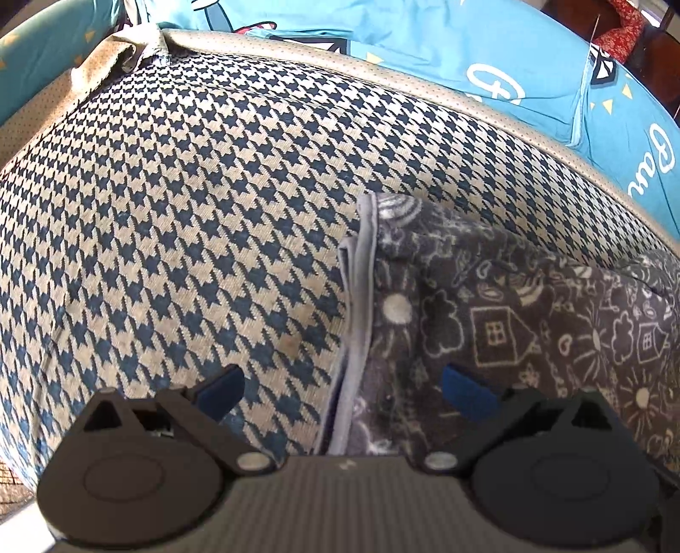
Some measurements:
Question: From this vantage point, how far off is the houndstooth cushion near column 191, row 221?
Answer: 199mm

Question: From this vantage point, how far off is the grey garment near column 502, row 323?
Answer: 175mm

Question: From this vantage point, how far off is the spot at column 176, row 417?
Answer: 72mm

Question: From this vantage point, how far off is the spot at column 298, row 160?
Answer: 237mm

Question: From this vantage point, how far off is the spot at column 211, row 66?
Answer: 287mm

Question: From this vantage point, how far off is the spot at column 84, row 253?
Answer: 167mm

